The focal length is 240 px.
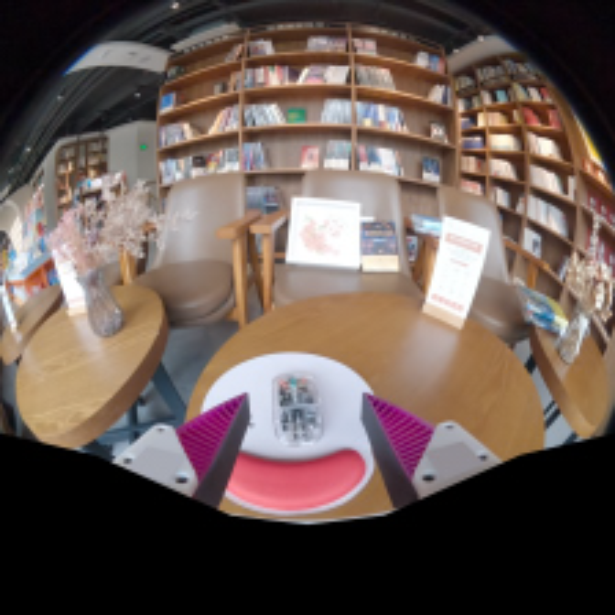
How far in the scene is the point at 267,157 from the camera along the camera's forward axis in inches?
70.31

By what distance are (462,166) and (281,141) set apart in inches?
108.94

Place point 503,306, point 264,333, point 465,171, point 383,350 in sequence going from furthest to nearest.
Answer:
point 465,171 > point 503,306 > point 264,333 > point 383,350

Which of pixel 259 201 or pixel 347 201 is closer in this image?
pixel 347 201

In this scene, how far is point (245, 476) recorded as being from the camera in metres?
0.20

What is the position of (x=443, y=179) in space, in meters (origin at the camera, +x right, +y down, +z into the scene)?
(1.238, -1.156, 1.703)

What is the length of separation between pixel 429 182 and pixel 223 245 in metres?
1.72

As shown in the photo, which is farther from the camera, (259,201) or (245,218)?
(259,201)

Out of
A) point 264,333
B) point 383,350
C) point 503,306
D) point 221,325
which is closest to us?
point 383,350

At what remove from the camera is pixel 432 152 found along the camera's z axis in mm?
1624

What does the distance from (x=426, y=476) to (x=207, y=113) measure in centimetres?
257.4

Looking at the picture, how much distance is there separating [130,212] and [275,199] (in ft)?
5.46

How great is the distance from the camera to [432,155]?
163.9 centimetres

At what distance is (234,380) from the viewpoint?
337 millimetres

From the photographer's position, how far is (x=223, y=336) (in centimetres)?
129.2

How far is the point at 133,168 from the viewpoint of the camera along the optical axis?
3.80 meters

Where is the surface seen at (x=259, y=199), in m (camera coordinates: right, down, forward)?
(-0.397, -0.884, 1.814)

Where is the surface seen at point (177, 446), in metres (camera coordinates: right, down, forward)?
(-0.057, 0.061, 0.080)

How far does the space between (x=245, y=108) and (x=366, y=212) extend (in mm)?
1445

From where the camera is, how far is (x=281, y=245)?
6.684ft

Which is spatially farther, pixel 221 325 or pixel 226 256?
pixel 221 325

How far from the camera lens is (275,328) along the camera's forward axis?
453 mm

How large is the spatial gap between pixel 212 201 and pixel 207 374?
3.093 ft
